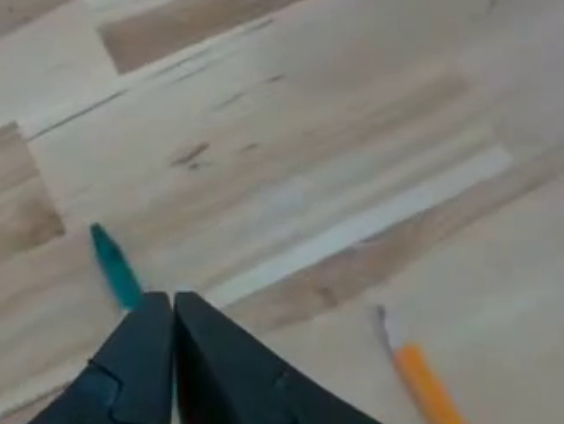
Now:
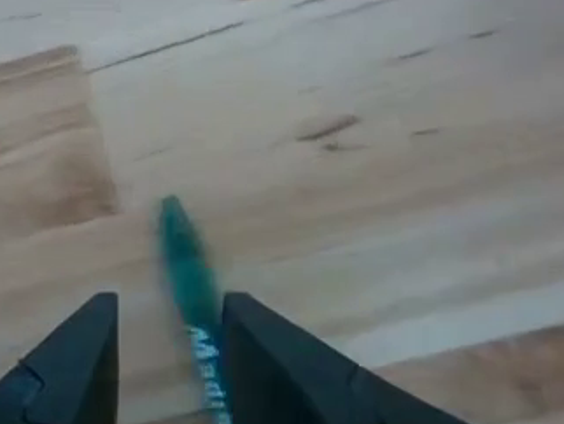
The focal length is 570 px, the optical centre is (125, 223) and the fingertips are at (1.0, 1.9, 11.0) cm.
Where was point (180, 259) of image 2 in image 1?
[111, 261]
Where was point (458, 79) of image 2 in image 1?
[264, 110]
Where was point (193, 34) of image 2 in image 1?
[93, 103]
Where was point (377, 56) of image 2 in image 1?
[213, 102]
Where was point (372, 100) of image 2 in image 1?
[214, 131]
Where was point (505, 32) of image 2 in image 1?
[290, 75]
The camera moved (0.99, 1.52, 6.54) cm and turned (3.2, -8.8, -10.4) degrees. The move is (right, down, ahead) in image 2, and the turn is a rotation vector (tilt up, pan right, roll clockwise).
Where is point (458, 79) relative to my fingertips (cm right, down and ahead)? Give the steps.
In image 1: (264, 110)
Lens distortion: small
Corrected for the turn = (264, 110) rotated by (-3.2, 8.8, 10.4) degrees = (376, 174)
Shift in y = 174 − 79 = 95 px
Pixels from centre = 174 − 223 = -49 px
Depth = (focal length × move down − pixels from centre × move ahead) / shift = (570 × 1.52 − (-49) × 6.54) / 95 = (866.4 − (-320.46)) / 95 = 1186.86 / 95 = 12.5 cm
Right of the camera = (x − centre x) × depth / focal length = (458 − 125) × 12.5 / 570 = 7.3 cm
Down from the camera = (y − centre y) × depth / focal length = (79 − 223) × 12.5 / 570 = -3.2 cm
From the fingertips = (right, down, depth) − fingertips = (7.3, -3.2, 12.5) − (1.0, 1.9, 11.0) = (6.3, -5.1, 1.5) cm
If I closed now, would that point be between the fingertips? no
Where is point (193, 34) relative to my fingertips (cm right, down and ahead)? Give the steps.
In image 1: (93, 103)
Lens distortion: small
Corrected for the turn = (93, 103) rotated by (-3.2, 8.8, 10.4) degrees = (199, 139)
Shift in y = 139 − 34 = 105 px
Pixels from centre = 139 − 223 = -84 px
Depth = (focal length × move down − pixels from centre × move ahead) / shift = (570 × 1.52 − (-84) × 6.54) / 105 = (866.4 − (-549.36)) / 105 = 1415.76 / 105 = 13.5 cm
Right of the camera = (x − centre x) × depth / focal length = (193 − 125) × 13.5 / 570 = 1.6 cm
Down from the camera = (y − centre y) × depth / focal length = (34 − 223) × 13.5 / 570 = -4.5 cm
From the fingertips = (right, down, depth) − fingertips = (1.6, -4.5, 13.5) − (1.0, 1.9, 11.0) = (0.6, -6.4, 2.5) cm
If I closed now, would that point be between the fingertips? no
